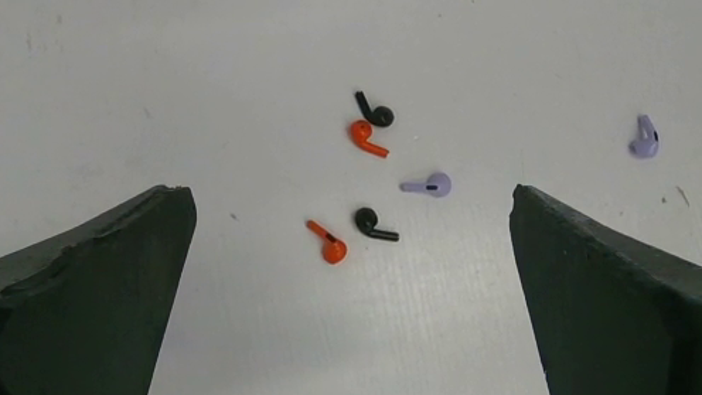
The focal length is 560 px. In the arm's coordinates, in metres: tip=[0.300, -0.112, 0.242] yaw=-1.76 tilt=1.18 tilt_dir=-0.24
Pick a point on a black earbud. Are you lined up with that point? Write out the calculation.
Black earbud: pixel (365, 217)
Where the gripper would land if lowered straight down: (305, 256)
Offset right in the image ≈ 0.038 m
Offset up in the image ≈ 0.026 m
Image right, in the arm's axes = (cos(yaw), sin(yaw)) = (cos(-1.76), sin(-1.76)) = (-0.188, -0.982)
Image up, in the arm's axes = (-sin(yaw), cos(yaw)) = (0.982, -0.188)
Move = offset right × image right + offset up × image up = 0.038 × (-0.188, -0.982) + 0.026 × (0.982, -0.188) = (0.018, -0.042) m
Goal = tip + move = (0.300, -0.112) + (0.018, -0.042) = (0.318, -0.154) m
Length of the move = √(0.018² + (-0.042)²) = 0.046 m
Lined up (within 0.02 m)? 0.046 ≥ 0.02, so no
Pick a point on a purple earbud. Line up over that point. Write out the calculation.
Purple earbud: pixel (646, 146)
Where the gripper would land if lowered straight down: (305, 256)
Offset right in the image ≈ 0.242 m
Offset up in the image ≈ 0.081 m
Image right, in the arm's axes = (cos(yaw), sin(yaw)) = (cos(-1.76), sin(-1.76)) = (-0.188, -0.982)
Image up, in the arm's axes = (-sin(yaw), cos(yaw)) = (0.982, -0.188)
Move = offset right × image right + offset up × image up = 0.242 × (-0.188, -0.982) + 0.081 × (0.982, -0.188) = (0.034, -0.253) m
Goal = tip + move = (0.300, -0.112) + (0.034, -0.253) = (0.334, -0.365) m
Length of the move = √(0.034² + (-0.253)²) = 0.255 m
Already lined up (within 0.02 m)? 0.255 ≥ 0.02, so no
